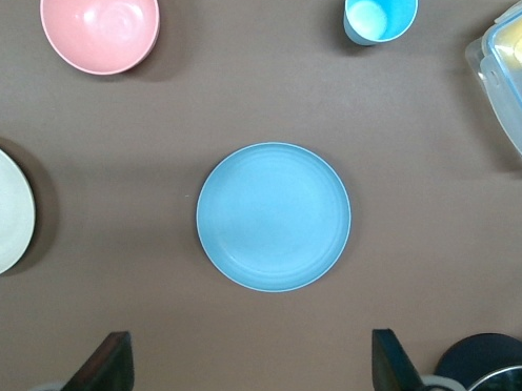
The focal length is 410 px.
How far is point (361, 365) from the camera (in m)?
0.582
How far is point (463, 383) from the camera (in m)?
0.510
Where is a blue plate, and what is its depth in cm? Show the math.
Position in the image: (274, 206)
Opposite edges: (197, 217), (349, 217)
Span in pixels = 349 - 197 = 152 px
True span: about 20.2 cm
Distance = focal length * true span / span in pixels = 410 * 20.2 / 152 = 54.5 cm
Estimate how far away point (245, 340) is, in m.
0.577
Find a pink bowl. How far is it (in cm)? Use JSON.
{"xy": [99, 6], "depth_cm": 49.6}
